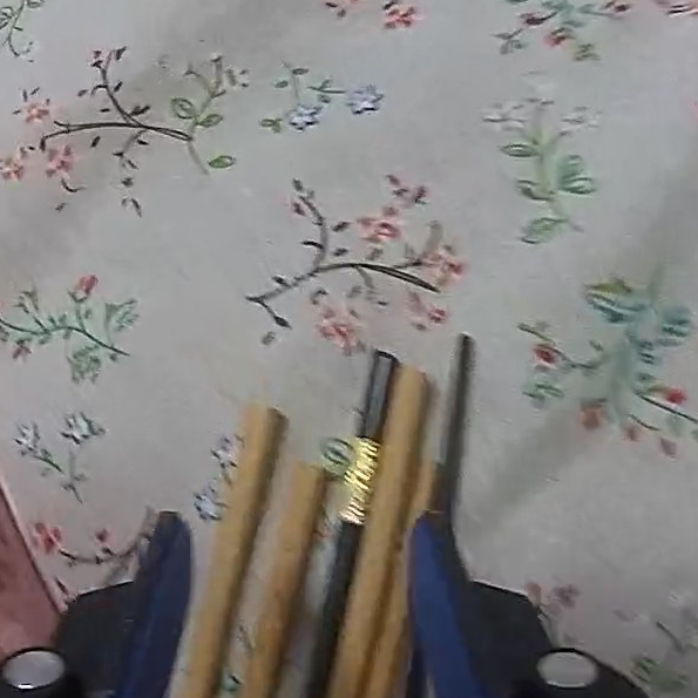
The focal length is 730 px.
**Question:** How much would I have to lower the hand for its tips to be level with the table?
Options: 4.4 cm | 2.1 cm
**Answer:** 4.4 cm

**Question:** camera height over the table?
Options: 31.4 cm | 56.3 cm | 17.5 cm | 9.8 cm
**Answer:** 17.5 cm

